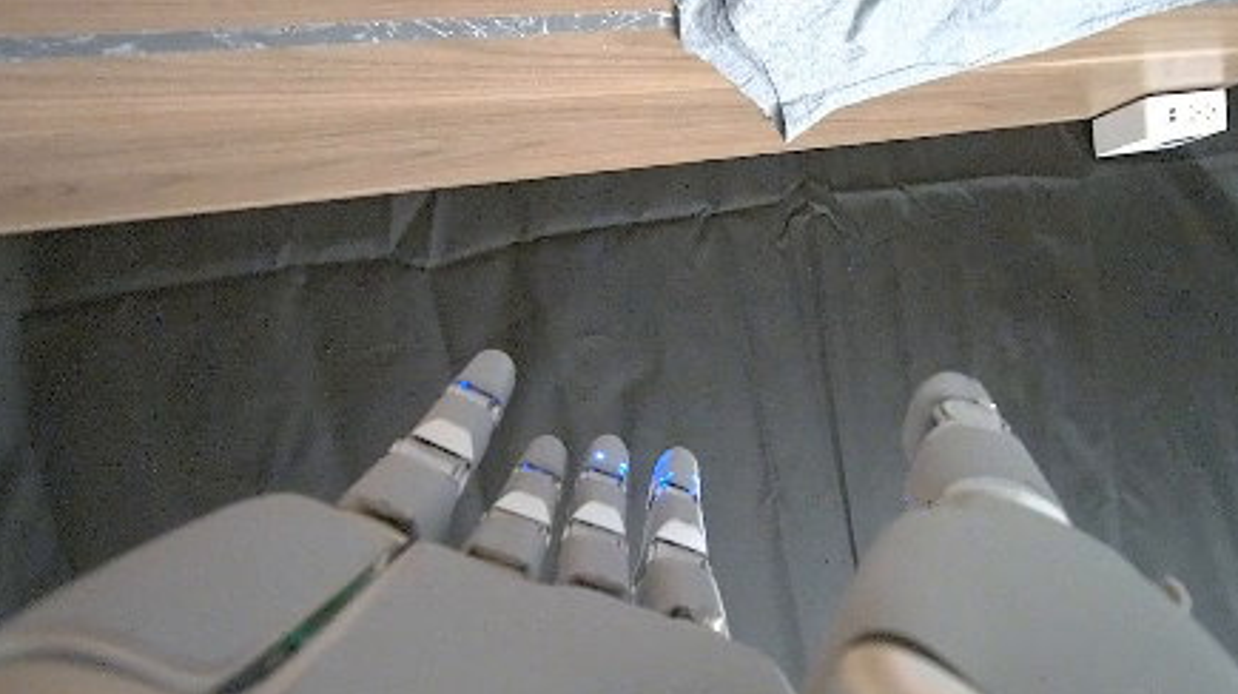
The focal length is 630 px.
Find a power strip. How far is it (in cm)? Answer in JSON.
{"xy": [1162, 120], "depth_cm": 75.4}
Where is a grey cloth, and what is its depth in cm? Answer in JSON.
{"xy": [852, 1], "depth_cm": 35.0}
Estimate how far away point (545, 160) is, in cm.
55.2
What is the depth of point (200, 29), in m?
0.287
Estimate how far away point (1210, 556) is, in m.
0.874
